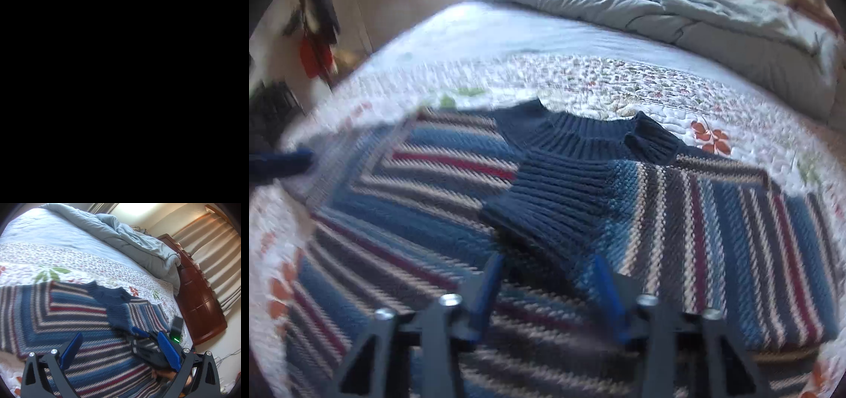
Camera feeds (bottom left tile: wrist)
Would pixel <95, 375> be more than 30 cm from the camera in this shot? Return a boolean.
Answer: False
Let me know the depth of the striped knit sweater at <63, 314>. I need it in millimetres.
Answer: About 185 mm.
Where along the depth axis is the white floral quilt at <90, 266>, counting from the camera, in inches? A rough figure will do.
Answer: Roughly 14 in from the viewpoint.
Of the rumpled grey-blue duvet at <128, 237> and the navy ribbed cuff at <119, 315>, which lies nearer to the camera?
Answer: The navy ribbed cuff is closer to the camera.
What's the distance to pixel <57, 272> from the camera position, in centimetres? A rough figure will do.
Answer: Close to 24 cm.
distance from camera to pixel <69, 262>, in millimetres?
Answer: About 302 mm.
